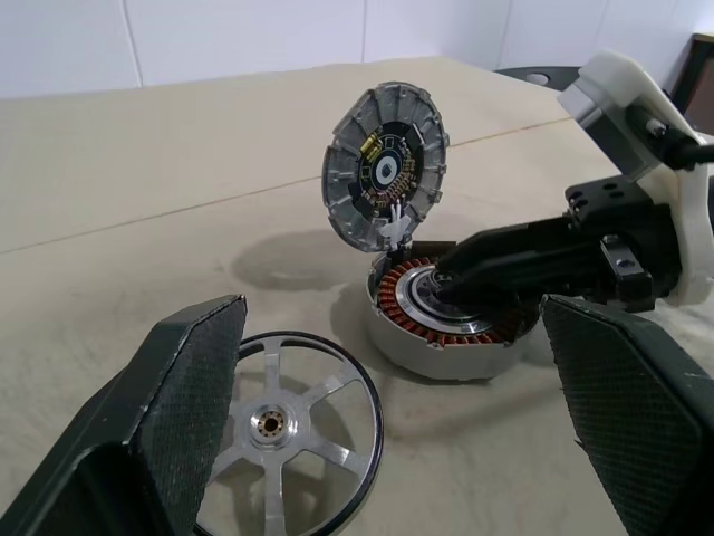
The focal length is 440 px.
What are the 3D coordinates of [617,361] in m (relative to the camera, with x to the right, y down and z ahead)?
(0.043, 0.015, 0.074)

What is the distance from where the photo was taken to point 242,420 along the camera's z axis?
0.169 metres

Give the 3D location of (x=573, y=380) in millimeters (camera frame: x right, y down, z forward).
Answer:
(44, 23, 90)

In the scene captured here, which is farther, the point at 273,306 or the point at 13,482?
the point at 273,306

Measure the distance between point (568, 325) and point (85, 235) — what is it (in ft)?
1.056

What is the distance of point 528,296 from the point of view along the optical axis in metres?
0.206

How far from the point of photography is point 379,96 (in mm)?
203

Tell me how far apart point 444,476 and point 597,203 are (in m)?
0.130

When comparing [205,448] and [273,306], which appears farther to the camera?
[273,306]

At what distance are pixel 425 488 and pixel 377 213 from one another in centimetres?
13.2

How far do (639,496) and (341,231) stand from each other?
17.2 cm

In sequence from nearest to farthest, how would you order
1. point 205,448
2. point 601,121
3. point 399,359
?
point 205,448
point 601,121
point 399,359

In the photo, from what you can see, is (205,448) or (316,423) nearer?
(205,448)

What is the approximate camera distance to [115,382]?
65 mm

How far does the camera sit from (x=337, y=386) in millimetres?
169

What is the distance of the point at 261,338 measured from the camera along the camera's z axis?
0.563 feet

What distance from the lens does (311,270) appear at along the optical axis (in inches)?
11.24

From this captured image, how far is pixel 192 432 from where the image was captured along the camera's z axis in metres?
0.073

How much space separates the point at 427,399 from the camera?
0.210 meters

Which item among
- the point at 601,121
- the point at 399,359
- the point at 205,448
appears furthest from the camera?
the point at 399,359

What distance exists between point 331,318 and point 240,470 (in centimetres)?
10.3

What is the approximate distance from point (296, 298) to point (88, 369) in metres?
0.112

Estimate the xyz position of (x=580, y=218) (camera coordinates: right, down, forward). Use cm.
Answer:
(9.4, -2.2, 18.8)
